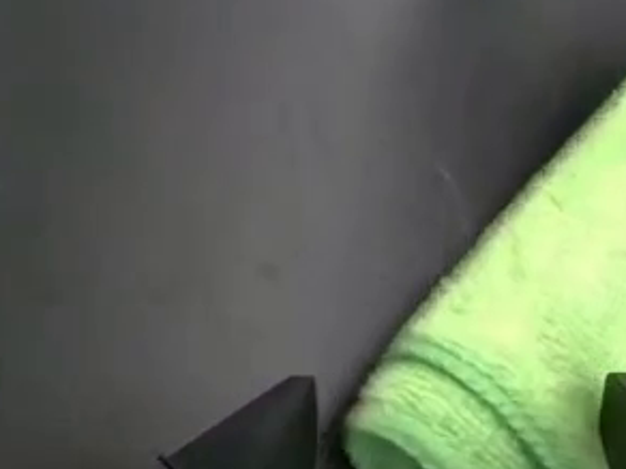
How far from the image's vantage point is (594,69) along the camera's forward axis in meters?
0.168

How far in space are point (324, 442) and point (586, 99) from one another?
10.3 centimetres

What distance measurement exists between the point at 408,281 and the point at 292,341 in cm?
2.6

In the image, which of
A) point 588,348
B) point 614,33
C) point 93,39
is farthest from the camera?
point 614,33

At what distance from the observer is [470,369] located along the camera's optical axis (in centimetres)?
10.6

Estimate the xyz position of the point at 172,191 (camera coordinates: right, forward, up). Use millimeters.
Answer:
(-24, 128, 7)

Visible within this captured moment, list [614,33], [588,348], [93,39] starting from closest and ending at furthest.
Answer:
[588,348]
[93,39]
[614,33]

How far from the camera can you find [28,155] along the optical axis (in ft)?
0.406

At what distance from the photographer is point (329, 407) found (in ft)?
0.393

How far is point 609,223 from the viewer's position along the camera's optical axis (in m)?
0.120

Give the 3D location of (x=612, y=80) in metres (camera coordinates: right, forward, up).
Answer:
(0.074, 0.168, 0.038)

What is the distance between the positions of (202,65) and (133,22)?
0.015 m

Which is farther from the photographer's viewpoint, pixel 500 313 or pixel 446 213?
pixel 446 213

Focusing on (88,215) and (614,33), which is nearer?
(88,215)

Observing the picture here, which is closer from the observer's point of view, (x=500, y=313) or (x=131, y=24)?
(x=500, y=313)

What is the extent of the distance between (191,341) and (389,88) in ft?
0.224

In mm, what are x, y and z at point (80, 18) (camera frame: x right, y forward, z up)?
(-42, 137, 40)

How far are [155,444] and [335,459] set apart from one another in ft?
0.097

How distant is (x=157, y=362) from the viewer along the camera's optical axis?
11.6 cm

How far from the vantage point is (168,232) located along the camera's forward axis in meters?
0.125

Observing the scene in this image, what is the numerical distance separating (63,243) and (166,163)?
2.3 cm

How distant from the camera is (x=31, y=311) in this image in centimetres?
11.4

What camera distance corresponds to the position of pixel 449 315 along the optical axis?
0.370 feet
